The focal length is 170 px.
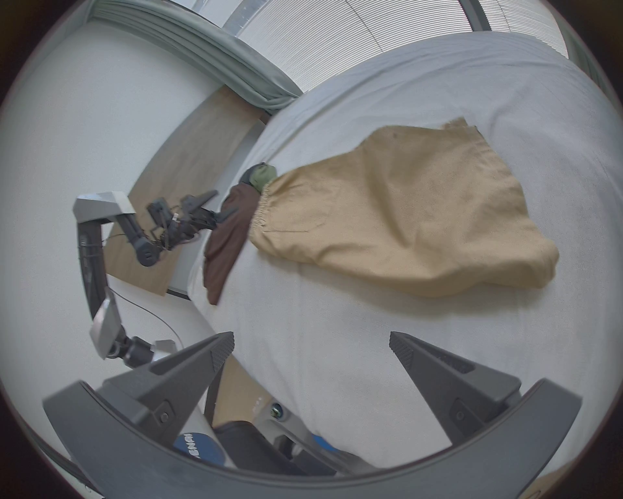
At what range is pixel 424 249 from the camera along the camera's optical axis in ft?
0.518

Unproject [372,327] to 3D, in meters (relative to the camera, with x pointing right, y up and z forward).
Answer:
(0.068, -0.087, 0.173)

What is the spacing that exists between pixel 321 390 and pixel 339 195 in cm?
29.4

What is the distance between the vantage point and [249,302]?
0.344 m

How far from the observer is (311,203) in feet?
0.980

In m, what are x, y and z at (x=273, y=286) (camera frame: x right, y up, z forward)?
(-0.072, -0.069, 0.311)

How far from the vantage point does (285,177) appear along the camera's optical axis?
0.365 metres

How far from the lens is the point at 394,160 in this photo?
190 millimetres

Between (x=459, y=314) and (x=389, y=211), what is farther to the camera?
(x=389, y=211)

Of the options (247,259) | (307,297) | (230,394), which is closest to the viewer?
(307,297)

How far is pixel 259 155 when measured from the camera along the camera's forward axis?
779 millimetres

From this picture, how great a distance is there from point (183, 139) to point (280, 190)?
92.8 cm

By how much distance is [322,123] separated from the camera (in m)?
0.468

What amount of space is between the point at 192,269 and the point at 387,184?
36.19 inches

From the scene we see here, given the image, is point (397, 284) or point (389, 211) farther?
point (389, 211)

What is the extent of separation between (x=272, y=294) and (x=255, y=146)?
103.0cm

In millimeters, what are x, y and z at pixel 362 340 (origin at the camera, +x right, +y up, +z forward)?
(59, -103, 173)

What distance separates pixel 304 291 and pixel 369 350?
0.426 feet

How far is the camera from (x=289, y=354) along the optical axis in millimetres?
228

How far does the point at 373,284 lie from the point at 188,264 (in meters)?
0.969

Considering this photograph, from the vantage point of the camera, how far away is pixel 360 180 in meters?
0.256

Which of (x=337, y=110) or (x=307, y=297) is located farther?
(x=337, y=110)

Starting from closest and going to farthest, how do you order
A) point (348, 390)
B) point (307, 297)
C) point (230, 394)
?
point (348, 390) → point (307, 297) → point (230, 394)
